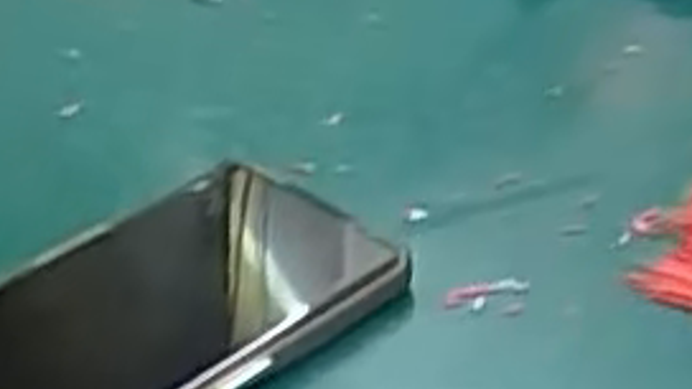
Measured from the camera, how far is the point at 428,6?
575 millimetres

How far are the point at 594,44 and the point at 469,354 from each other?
163 mm

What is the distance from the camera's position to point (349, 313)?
42.6 cm

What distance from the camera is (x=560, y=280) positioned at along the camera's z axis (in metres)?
0.438

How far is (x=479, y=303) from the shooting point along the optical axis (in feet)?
1.409

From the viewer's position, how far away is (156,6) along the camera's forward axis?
1.910ft

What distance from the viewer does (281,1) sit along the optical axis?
1.938 feet

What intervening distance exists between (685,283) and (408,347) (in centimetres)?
7.5

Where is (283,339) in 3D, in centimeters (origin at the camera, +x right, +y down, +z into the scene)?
(-1.5, 3.5, 39.8)

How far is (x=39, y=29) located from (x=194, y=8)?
0.184ft

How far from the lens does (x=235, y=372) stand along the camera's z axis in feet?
1.301

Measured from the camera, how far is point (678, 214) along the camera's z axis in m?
0.447

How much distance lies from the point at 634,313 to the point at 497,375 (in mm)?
42

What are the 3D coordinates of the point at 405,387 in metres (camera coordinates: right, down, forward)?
(0.015, 0.048, 0.409)

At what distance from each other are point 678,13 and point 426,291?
0.182m

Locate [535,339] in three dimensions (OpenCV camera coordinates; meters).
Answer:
(0.049, 0.037, 0.421)

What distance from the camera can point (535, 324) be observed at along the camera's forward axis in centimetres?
42.7
